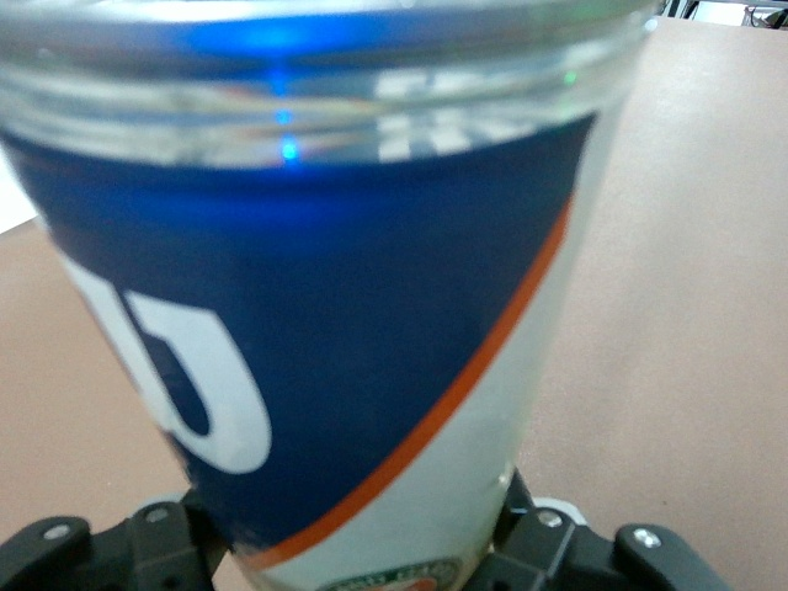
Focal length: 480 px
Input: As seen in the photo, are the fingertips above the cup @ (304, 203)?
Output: No.
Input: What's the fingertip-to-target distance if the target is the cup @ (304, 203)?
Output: The gap is 119 millimetres.
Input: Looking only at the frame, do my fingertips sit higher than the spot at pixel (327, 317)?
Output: No.
